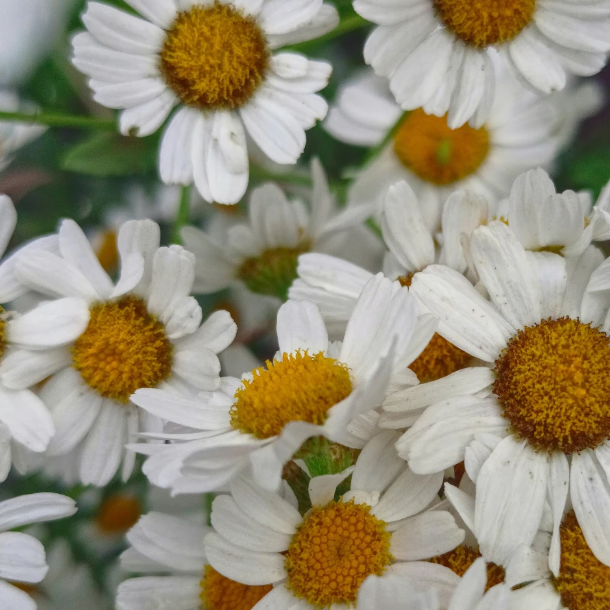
(1) What is the distance between the camera and the blurred daisy at (205, 65)? I need it in inches. Digits only.
Solution: 6.6
